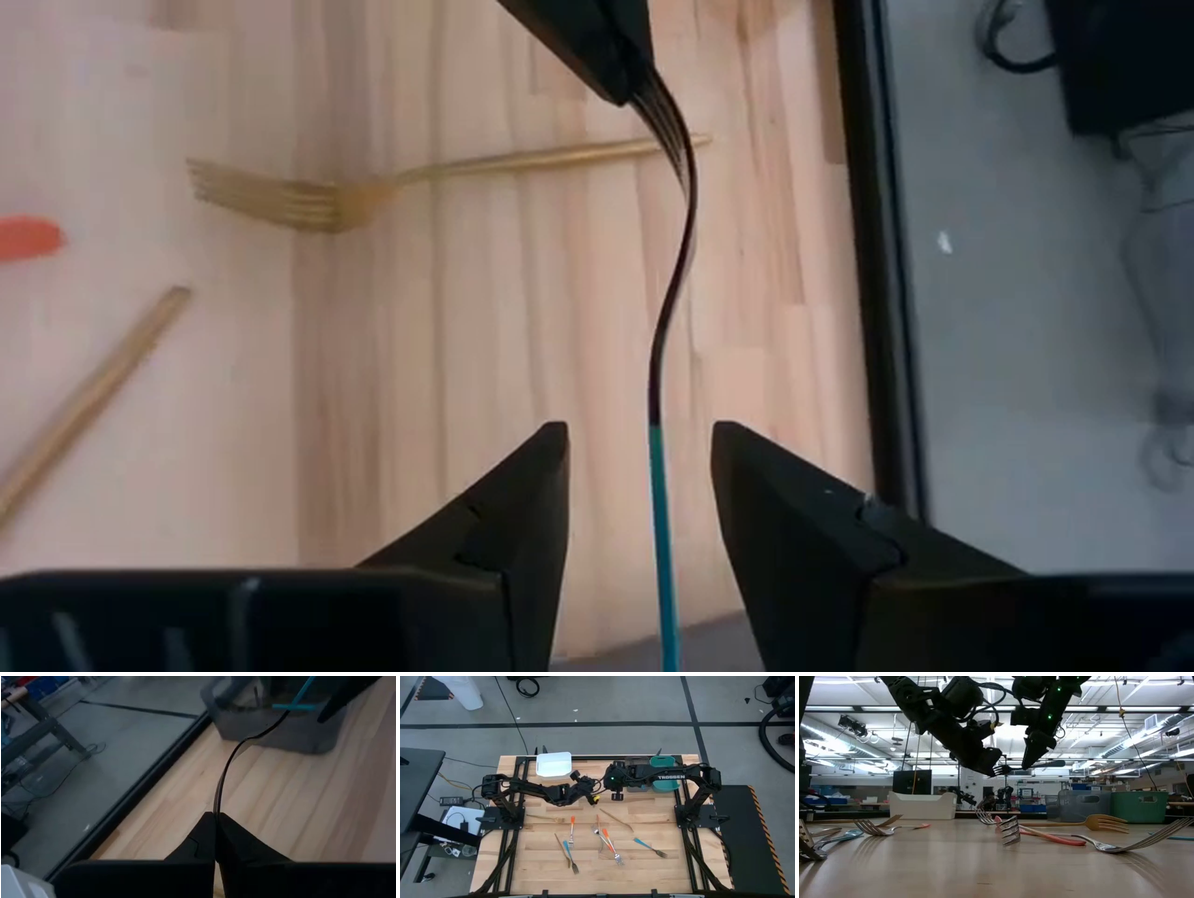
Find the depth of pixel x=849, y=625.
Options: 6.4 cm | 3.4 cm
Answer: 6.4 cm
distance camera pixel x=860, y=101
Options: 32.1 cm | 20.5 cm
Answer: 32.1 cm
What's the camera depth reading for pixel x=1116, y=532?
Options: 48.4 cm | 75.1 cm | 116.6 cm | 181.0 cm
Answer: 181.0 cm
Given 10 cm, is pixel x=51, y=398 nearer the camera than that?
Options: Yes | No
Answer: No
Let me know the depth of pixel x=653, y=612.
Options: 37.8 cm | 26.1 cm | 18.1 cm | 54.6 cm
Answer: 26.1 cm
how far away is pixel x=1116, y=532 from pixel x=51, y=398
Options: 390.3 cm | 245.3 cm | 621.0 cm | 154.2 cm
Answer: 245.3 cm
